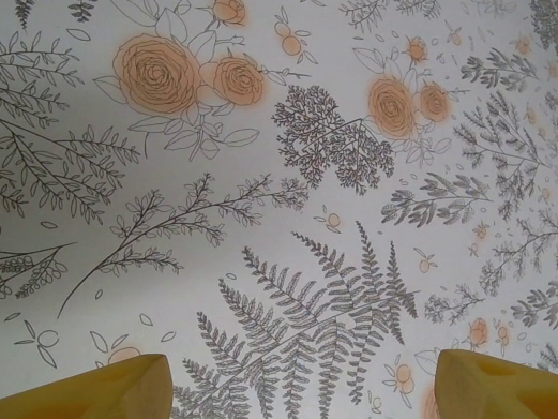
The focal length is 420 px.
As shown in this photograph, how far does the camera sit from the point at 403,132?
0.269m

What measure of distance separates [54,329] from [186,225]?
2.64 inches

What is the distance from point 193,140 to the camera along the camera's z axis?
202 mm

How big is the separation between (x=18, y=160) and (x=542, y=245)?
35.4 cm

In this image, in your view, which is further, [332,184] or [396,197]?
[396,197]

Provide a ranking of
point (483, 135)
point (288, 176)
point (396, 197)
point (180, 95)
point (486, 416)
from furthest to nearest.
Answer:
point (483, 135), point (396, 197), point (288, 176), point (180, 95), point (486, 416)

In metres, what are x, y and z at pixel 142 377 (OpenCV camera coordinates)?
(-0.026, 0.032, 0.079)

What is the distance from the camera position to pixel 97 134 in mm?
183

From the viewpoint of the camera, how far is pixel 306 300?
217mm

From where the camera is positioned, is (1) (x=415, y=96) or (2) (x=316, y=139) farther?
(1) (x=415, y=96)

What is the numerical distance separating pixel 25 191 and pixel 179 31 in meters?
0.103

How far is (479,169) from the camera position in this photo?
11.84 inches

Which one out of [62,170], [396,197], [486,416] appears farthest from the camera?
[396,197]

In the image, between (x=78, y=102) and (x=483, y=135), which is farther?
(x=483, y=135)

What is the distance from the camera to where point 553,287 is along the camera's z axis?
32.2 centimetres

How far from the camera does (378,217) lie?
248 millimetres

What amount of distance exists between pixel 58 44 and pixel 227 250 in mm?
115

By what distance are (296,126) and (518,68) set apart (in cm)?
24.0

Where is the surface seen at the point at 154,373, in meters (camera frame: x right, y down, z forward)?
(-0.025, 0.033, 0.085)

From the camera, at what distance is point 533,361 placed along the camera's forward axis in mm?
297

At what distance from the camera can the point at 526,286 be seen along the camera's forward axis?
306 mm

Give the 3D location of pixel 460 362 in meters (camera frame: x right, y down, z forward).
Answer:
(0.035, 0.030, 0.079)

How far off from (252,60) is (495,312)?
9.20 inches
